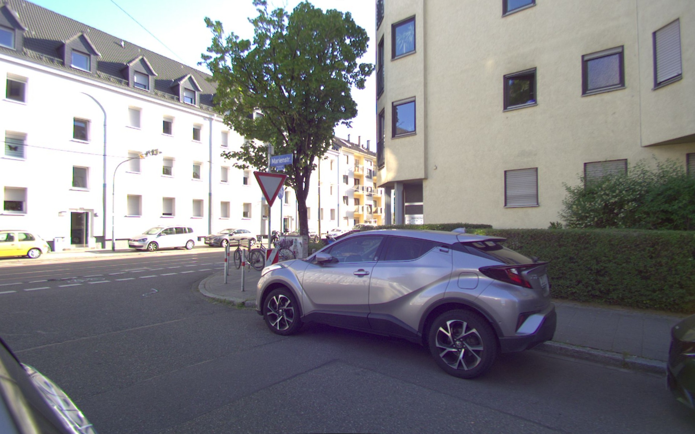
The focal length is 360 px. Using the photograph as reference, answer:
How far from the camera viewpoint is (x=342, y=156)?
48.3 m

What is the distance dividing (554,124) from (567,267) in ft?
13.0

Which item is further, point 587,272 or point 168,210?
point 168,210

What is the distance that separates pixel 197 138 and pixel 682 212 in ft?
106

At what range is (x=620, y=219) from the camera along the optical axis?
24.9 feet

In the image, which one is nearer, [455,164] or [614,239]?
[614,239]

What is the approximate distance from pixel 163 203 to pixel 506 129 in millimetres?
25337

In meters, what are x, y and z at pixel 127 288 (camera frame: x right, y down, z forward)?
(-5.41, 1.78, 9.11)

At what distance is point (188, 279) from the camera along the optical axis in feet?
36.2

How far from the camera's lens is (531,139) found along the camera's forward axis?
32.7 feet

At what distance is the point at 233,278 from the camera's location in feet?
35.3

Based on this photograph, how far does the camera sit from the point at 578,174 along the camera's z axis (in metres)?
9.22

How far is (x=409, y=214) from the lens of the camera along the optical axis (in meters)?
15.2

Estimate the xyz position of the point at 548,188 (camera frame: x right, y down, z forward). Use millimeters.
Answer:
(5519, -716, 9642)

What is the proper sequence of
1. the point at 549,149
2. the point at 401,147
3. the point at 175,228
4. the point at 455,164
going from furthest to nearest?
1. the point at 175,228
2. the point at 401,147
3. the point at 455,164
4. the point at 549,149

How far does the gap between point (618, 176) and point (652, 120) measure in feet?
5.39

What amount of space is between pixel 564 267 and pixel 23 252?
22.8 meters

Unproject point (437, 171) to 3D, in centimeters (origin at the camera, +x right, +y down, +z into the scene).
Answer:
(309, -139, 1172)

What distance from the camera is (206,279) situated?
11016 mm

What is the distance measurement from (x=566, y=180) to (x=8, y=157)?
88.5ft

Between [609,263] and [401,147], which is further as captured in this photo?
[401,147]

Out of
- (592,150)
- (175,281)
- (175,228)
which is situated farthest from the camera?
(175,228)

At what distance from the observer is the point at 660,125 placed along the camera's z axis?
26.3ft
